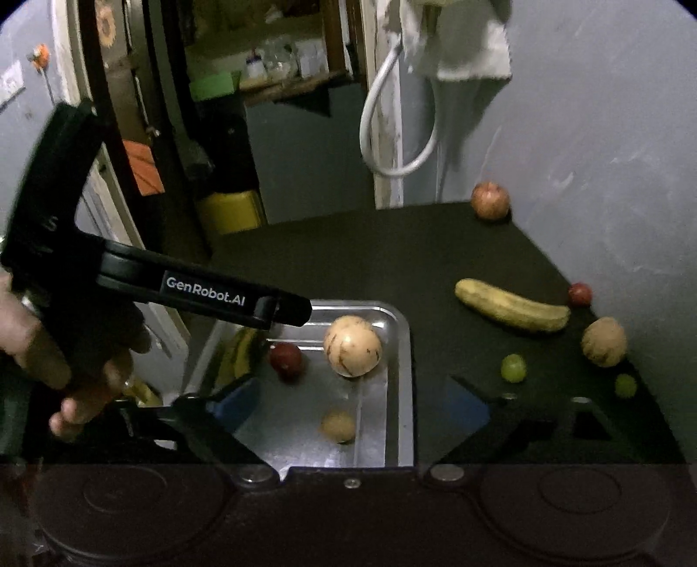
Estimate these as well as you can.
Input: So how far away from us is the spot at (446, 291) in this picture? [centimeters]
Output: 36.8cm.
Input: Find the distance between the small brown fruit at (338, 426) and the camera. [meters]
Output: 0.234m.
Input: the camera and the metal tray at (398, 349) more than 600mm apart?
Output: No.
